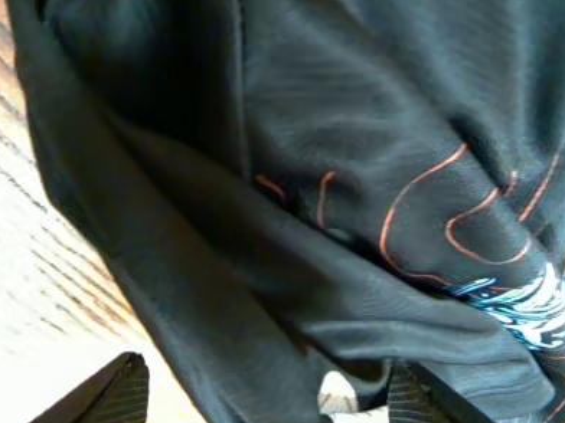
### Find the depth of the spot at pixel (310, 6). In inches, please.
3.5 inches.

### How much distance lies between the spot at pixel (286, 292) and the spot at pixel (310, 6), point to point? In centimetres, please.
6.8 centimetres.

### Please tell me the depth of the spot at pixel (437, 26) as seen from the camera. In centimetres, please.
9.9 centimetres.

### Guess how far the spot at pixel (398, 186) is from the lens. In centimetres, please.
11.2 centimetres.

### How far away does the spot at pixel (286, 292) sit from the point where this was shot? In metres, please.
0.120 metres.

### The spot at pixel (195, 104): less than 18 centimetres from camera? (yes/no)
Yes.

